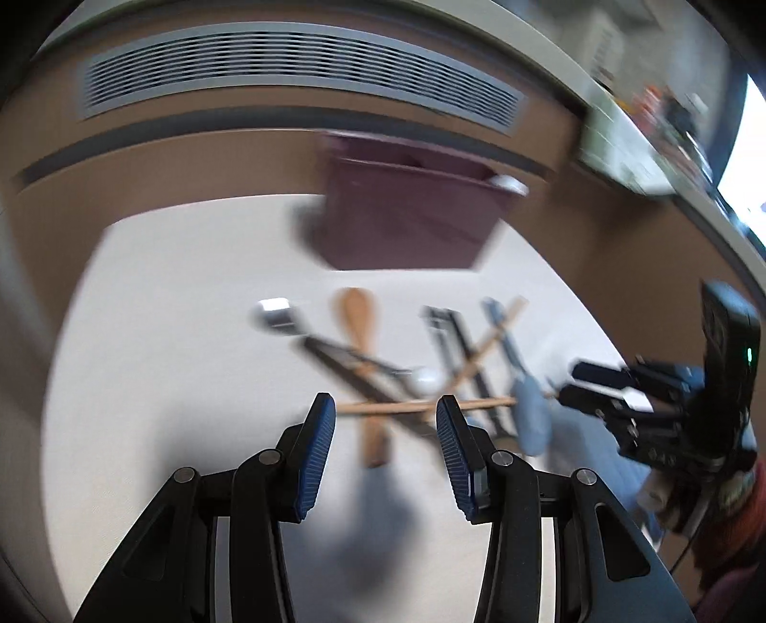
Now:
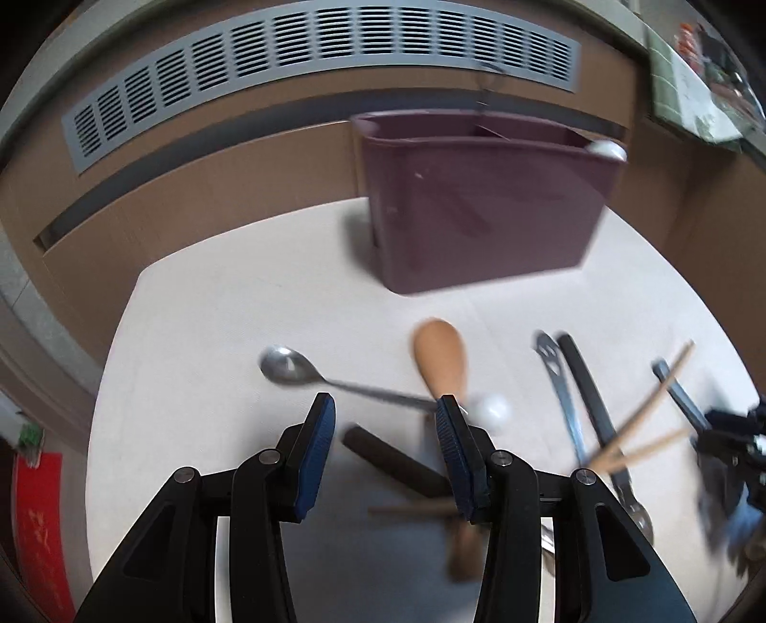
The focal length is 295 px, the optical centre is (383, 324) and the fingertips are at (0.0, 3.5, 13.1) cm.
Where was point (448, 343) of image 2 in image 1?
[364, 307]
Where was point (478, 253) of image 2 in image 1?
[395, 246]
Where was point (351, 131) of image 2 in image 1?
[315, 141]
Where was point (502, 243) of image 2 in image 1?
[413, 242]
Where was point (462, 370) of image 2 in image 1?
[372, 325]
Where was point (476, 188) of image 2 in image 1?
[407, 202]
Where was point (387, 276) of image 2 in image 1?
[329, 255]
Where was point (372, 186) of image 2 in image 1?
[331, 189]
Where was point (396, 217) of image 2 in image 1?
[345, 215]
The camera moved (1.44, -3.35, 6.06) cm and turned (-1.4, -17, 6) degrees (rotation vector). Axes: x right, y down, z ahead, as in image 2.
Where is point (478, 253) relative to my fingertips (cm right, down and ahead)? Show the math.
Same point in image 1: (395, 246)
Lens distortion: too large to triangulate
Estimated depth ≈ 17.9 cm
Right of the camera ≈ 6.1 cm
Down from the camera ≈ -4.6 cm
Offset = (right, down, depth) - fingertips = (6.1, -4.6, 17.9) - (0.0, 3.5, 13.1) = (6.1, -8.1, 4.8) cm
Between the fingers? no
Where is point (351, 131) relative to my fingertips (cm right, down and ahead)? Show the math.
Same point in image 1: (315, 141)
Lens distortion: too large to triangulate
Estimated depth ≈ 24.2 cm
Right of the camera ≈ -3.2 cm
Down from the camera ≈ -18.8 cm
Offset = (right, down, depth) - fingertips = (-3.2, -18.8, 24.2) - (0.0, 3.5, 13.1) = (-3.2, -22.3, 11.1) cm
Between the fingers? no
